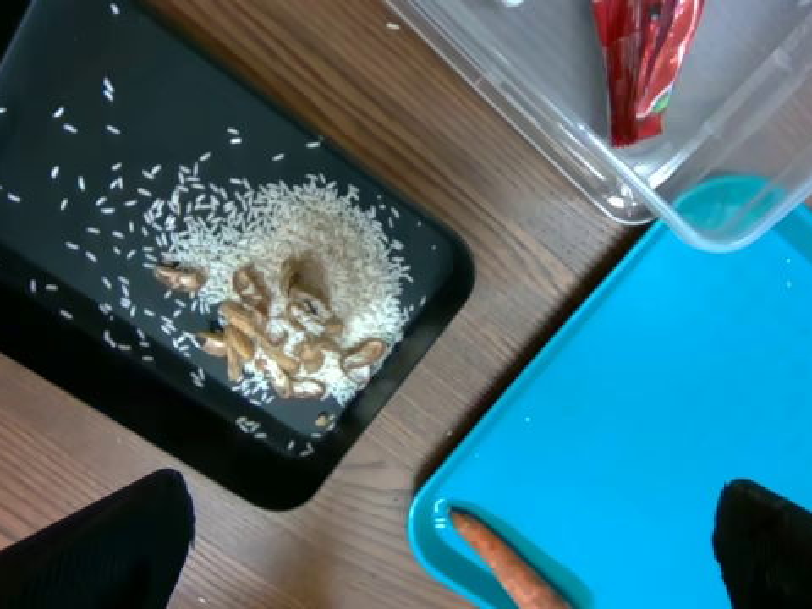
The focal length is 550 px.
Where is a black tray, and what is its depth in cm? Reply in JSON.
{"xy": [19, 56], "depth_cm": 27.4}
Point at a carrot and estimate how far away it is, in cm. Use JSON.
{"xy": [504, 565], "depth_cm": 33.9}
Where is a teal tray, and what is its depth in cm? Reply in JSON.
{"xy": [745, 364], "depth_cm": 32.3}
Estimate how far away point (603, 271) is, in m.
0.31
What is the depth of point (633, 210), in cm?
29.9
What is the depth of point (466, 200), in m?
0.30
